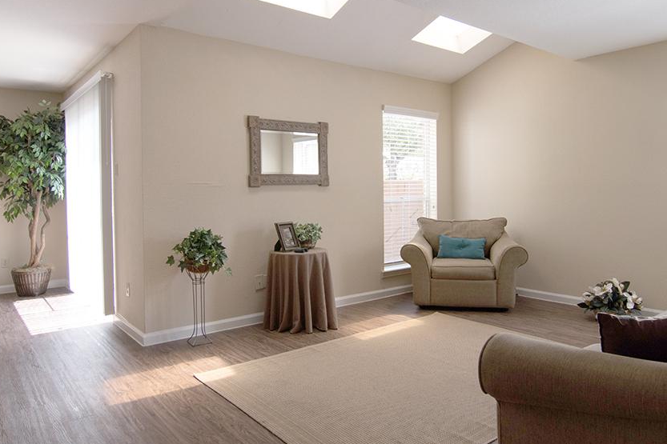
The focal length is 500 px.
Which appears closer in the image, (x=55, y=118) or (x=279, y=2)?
(x=279, y=2)

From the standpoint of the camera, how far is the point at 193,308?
4.38 m

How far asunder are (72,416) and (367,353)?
1.92 m

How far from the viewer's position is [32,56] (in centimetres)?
493

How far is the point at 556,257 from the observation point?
212 inches

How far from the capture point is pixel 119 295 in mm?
4713

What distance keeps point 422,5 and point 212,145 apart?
212 cm

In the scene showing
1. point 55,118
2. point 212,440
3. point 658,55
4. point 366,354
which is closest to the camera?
point 212,440

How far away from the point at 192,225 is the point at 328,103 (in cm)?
193

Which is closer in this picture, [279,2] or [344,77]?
[279,2]

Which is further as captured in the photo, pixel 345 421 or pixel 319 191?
pixel 319 191

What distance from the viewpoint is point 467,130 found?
246 inches

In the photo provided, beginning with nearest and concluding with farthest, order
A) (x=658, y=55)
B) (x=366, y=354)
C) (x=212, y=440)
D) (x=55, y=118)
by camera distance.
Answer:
(x=212, y=440) → (x=366, y=354) → (x=658, y=55) → (x=55, y=118)

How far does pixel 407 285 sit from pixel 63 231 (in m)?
4.68

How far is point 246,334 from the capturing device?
441cm

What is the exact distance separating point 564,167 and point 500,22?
6.46ft

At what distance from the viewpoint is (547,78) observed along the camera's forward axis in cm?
533

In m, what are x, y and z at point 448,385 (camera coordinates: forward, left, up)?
(3.14, -0.72, -1.02)

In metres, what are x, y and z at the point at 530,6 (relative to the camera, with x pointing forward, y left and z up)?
(3.64, -1.49, 1.63)

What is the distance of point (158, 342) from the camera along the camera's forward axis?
420 cm

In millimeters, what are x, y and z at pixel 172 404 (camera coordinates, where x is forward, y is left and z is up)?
(2985, 929, -1054)

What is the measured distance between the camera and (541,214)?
548 centimetres

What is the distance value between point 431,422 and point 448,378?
0.64m
